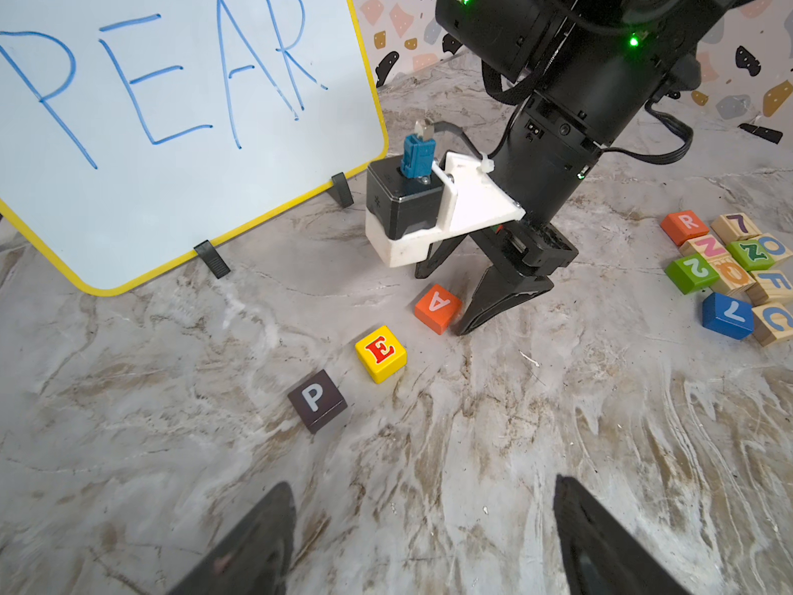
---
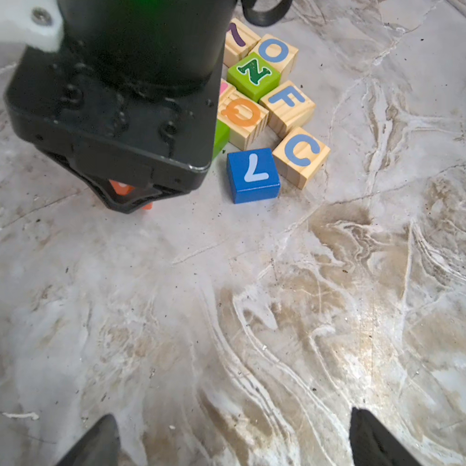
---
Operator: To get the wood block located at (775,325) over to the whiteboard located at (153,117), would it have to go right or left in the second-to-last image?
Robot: left
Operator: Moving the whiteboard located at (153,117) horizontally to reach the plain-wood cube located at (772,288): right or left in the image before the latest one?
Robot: right
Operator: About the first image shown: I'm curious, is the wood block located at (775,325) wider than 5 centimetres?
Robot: No
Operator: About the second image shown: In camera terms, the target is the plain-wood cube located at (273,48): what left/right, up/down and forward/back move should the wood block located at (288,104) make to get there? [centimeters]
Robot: left 0.9; up 4.9; forward 1.8
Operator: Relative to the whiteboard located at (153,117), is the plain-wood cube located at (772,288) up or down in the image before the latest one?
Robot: down
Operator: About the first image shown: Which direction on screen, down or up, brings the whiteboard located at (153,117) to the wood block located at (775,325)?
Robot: down
